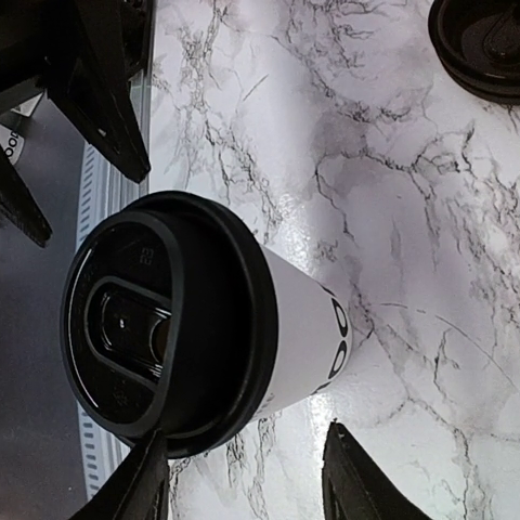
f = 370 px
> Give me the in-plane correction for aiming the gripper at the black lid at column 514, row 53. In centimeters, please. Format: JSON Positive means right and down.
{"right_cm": 14.7, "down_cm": -12.4}
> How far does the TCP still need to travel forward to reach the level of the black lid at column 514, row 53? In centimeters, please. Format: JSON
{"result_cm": 11.6}
